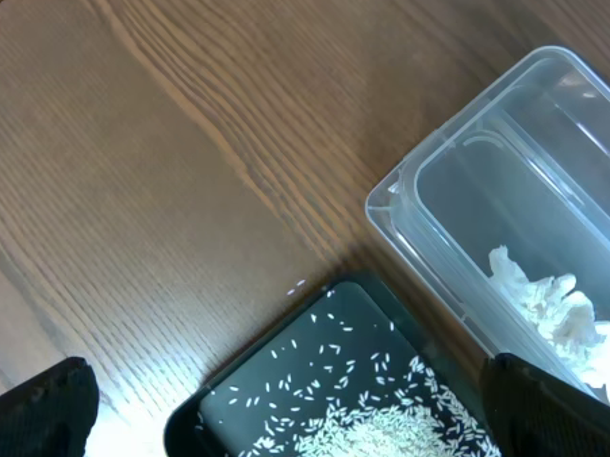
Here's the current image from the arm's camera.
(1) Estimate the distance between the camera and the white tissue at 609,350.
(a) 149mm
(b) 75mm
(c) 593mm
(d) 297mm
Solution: d
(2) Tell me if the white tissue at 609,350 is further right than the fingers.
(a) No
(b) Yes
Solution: b
